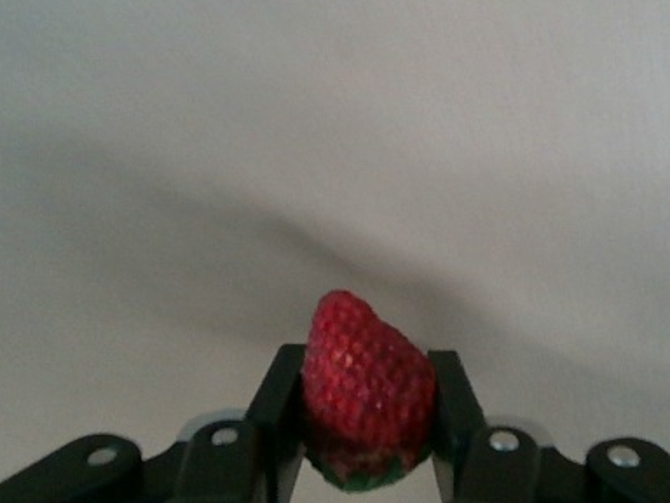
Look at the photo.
Planning a pinch grasp on the red strawberry: how wide is it?
=> 2.7 cm
